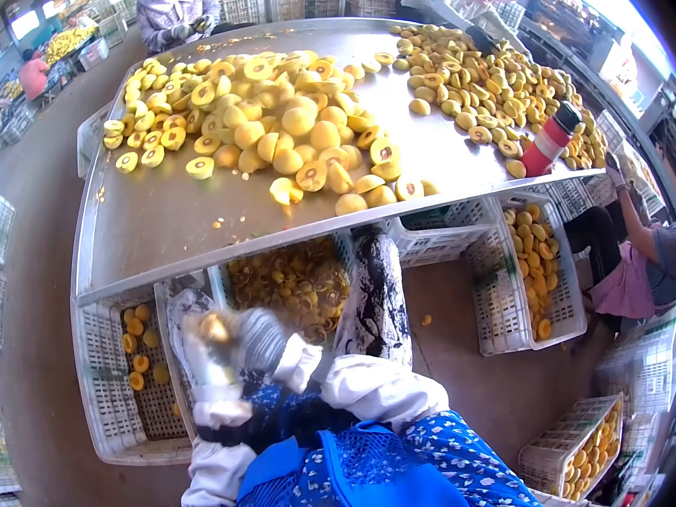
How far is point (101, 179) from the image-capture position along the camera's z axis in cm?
50.8

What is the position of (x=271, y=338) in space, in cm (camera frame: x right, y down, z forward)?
(-8.3, 10.9, 32.8)

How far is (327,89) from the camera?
541 millimetres

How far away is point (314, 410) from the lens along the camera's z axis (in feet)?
1.156

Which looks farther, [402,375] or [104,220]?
[104,220]

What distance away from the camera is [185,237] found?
0.473 meters

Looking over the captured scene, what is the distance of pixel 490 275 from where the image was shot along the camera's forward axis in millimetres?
801

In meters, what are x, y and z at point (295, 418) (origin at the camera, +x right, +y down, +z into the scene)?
(-0.057, 0.238, 0.338)

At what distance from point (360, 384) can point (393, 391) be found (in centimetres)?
4.3

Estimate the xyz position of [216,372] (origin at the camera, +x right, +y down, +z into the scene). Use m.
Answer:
(-0.154, 0.154, 0.302)

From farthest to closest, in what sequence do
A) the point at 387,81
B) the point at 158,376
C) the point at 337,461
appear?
the point at 387,81, the point at 158,376, the point at 337,461

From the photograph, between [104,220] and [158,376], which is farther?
[158,376]

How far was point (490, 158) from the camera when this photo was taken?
663mm

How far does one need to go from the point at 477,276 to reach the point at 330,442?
0.854 meters

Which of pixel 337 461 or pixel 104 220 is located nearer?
pixel 337 461

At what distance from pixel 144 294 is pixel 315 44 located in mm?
1151

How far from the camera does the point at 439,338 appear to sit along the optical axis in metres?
0.837

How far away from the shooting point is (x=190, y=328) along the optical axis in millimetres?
321

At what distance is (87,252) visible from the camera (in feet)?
1.358

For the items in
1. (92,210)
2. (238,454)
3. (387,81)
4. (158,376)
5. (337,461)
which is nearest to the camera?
(337,461)

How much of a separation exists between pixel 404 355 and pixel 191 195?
54.0cm

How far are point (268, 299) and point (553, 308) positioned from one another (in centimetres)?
102.5

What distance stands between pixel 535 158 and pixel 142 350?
1.421 m
